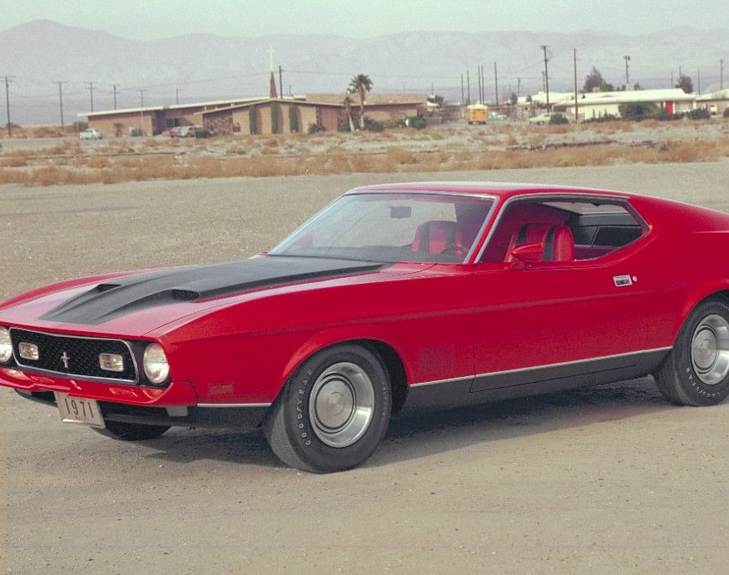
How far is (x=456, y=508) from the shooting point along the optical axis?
17.1 ft

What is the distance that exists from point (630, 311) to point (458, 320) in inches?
47.1

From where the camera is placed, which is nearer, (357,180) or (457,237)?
(457,237)

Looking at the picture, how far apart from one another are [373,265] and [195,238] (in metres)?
14.0

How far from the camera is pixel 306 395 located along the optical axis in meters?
5.63

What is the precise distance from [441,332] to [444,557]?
1.60m

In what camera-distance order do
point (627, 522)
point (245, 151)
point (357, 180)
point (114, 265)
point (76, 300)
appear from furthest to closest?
point (245, 151) → point (357, 180) → point (114, 265) → point (76, 300) → point (627, 522)

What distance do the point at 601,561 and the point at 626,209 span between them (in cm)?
309

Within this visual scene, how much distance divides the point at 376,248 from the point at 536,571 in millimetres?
2597

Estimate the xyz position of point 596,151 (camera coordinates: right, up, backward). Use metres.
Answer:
(8.69, 5.11, -49.21)

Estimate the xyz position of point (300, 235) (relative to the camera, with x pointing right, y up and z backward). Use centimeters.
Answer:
(-35, 28, -715)

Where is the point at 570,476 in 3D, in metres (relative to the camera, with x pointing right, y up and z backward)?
(0.89, -0.81, -5.70)

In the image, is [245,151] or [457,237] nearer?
[457,237]

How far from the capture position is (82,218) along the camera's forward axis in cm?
2546

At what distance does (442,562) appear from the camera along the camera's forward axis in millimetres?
4498

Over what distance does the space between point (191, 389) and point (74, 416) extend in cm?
65

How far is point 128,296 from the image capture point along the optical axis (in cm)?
591

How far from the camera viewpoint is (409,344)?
19.2 feet

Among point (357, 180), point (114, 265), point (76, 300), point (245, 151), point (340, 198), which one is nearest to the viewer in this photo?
point (76, 300)

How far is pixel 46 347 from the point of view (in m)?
5.78

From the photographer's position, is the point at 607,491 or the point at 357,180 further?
the point at 357,180

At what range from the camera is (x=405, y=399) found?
5.97 m

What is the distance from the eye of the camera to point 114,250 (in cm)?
1871
